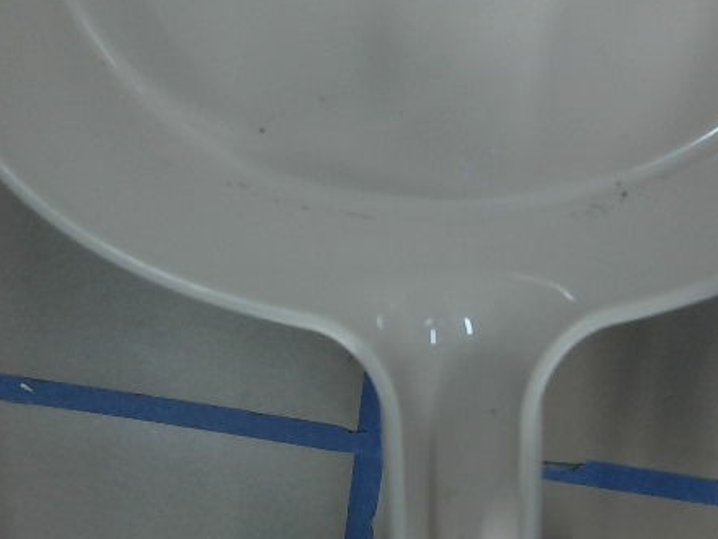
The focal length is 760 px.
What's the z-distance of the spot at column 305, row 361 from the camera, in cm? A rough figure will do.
approximately 24 centimeters
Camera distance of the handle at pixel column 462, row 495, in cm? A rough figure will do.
approximately 14 centimeters
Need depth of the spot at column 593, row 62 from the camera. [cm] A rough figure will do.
approximately 18 centimeters
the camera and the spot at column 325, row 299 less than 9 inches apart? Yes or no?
yes
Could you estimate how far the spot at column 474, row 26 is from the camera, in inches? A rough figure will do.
approximately 7 inches
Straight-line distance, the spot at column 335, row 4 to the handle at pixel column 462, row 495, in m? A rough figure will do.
approximately 0.12 meters
